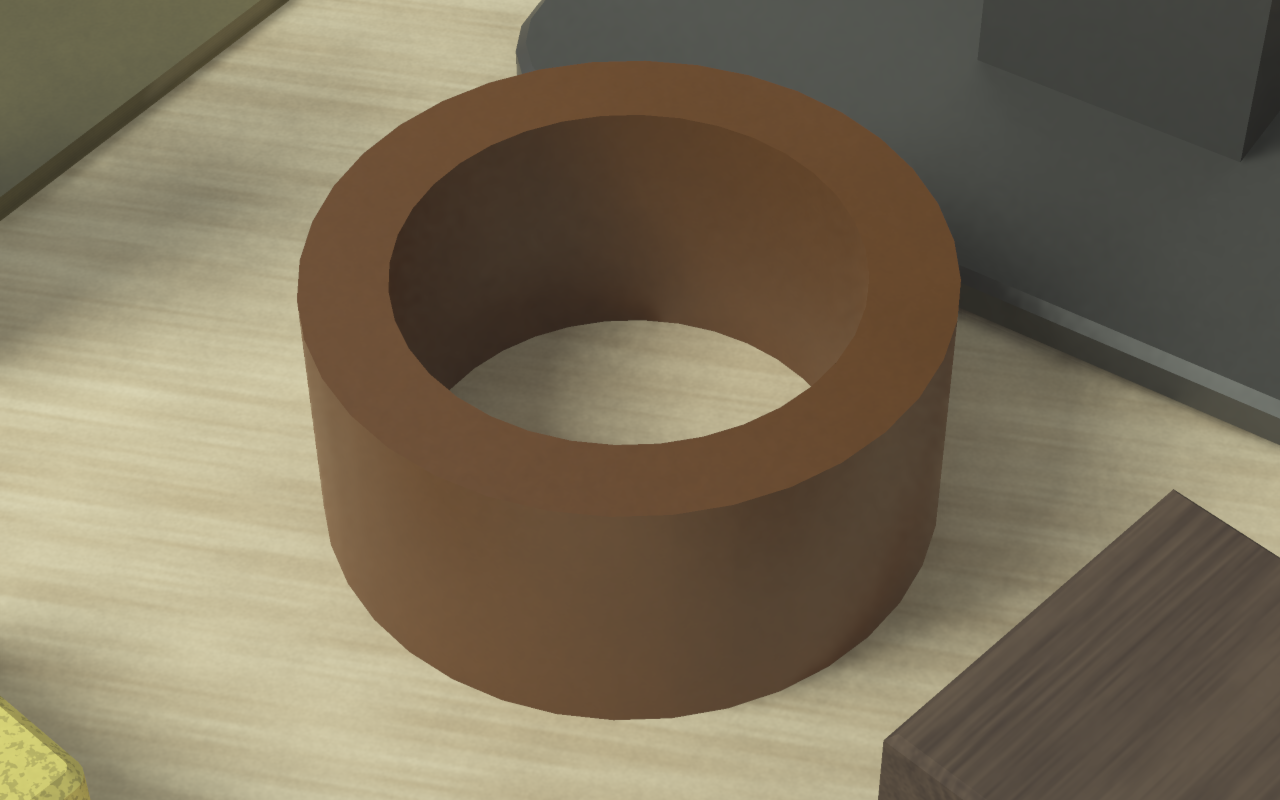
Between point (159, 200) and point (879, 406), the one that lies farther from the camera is point (159, 200).
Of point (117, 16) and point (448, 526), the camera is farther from point (117, 16).
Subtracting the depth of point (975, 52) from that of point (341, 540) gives -8.6 centimetres.
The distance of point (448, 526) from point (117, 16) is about 18.4 centimetres.
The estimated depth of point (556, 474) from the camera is 41.1 centimetres.
